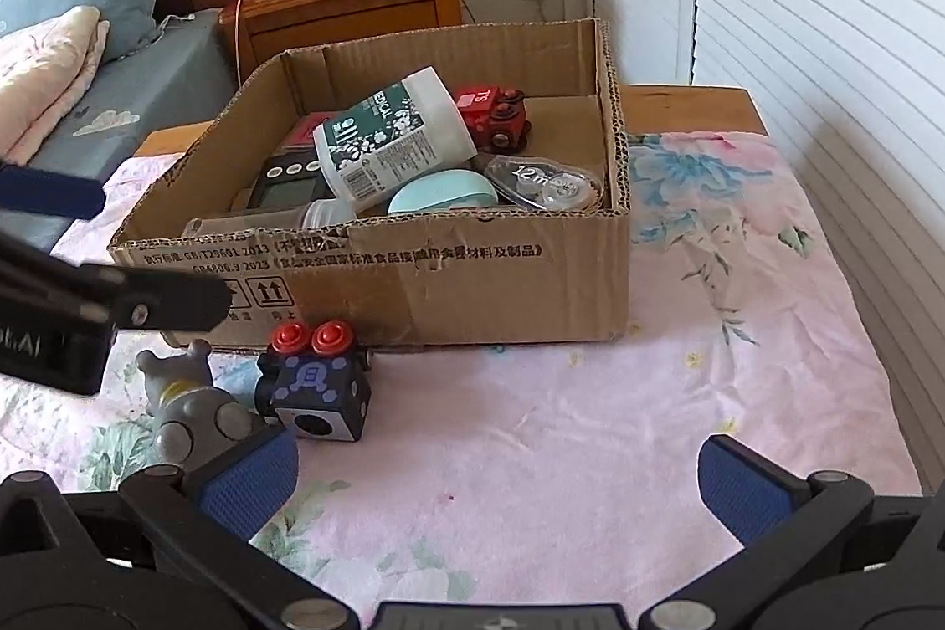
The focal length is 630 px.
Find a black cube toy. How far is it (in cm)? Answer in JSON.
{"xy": [314, 387], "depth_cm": 25.7}
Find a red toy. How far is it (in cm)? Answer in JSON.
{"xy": [495, 111], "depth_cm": 38.3}
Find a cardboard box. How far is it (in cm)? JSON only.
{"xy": [495, 274], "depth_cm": 26.1}
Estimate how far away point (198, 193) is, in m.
0.347
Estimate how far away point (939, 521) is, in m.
0.066
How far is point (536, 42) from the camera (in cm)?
43.2
